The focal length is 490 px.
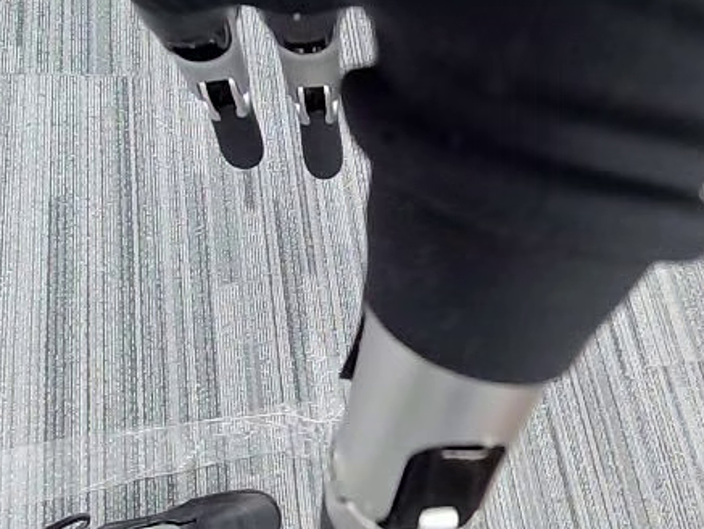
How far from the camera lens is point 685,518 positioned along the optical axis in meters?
0.627

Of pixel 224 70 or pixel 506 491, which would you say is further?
pixel 506 491

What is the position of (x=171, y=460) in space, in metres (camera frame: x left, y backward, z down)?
(0.196, -0.549, 0.214)

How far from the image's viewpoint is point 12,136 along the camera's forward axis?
61.4cm

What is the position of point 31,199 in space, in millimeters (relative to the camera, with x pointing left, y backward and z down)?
(375, -599, -77)

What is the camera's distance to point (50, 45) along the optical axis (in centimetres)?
65.7

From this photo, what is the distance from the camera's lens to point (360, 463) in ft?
0.264

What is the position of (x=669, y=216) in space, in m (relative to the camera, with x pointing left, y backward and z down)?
(-0.034, -0.050, -0.005)

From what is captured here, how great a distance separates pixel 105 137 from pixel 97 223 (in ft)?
0.376

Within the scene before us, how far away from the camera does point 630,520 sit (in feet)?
2.003

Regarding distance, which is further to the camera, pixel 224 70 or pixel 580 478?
pixel 580 478

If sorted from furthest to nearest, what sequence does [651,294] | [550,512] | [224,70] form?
1. [651,294]
2. [550,512]
3. [224,70]

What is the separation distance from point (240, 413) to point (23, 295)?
0.276 m

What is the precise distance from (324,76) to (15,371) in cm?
56.6

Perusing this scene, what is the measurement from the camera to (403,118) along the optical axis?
52 millimetres

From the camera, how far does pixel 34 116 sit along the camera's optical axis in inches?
24.66

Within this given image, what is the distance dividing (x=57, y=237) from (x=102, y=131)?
147 mm

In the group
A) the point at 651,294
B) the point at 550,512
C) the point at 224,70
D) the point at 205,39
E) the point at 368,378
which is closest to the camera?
the point at 368,378

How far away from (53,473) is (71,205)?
29.8 cm

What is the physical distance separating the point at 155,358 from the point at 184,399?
0.187 feet

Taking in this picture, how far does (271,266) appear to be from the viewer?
62.3 centimetres

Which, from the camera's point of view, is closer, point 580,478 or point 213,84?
point 213,84

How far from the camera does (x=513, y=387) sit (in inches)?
2.52
